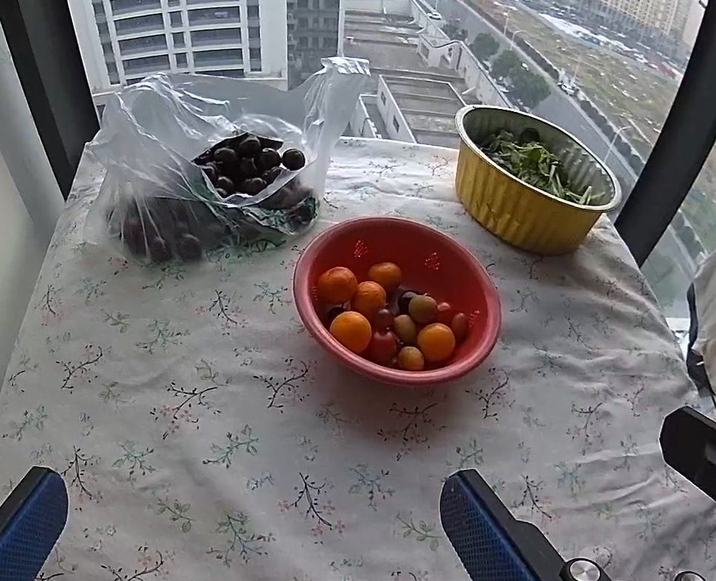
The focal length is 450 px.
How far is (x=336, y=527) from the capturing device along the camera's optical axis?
32.5cm

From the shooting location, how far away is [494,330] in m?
0.404

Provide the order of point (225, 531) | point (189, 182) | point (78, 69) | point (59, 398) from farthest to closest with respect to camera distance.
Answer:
point (78, 69) → point (189, 182) → point (59, 398) → point (225, 531)

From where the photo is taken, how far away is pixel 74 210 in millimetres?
517

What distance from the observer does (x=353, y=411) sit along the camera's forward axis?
1.295 ft

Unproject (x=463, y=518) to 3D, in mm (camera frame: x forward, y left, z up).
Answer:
(102, -29, -55)

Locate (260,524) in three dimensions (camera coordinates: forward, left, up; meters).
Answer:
(0.311, 0.069, -0.180)

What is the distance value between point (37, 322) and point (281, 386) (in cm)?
27.6

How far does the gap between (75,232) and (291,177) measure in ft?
0.928

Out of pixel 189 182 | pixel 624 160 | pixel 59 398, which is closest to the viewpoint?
pixel 59 398

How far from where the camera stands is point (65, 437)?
12.84 inches

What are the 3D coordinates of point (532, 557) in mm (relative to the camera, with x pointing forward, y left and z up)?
(76, -39, -51)

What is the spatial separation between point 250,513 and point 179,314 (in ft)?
0.707

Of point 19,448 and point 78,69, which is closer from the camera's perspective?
point 19,448

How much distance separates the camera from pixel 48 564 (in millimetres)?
248

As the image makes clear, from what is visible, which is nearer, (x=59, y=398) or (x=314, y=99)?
(x=59, y=398)

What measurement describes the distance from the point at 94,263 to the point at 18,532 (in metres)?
0.465

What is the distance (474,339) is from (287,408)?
0.602 ft

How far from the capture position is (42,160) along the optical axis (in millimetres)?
569

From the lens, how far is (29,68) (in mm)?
434

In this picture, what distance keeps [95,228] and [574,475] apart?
1.873 ft

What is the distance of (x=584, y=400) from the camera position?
438 mm

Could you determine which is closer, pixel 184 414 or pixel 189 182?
pixel 184 414
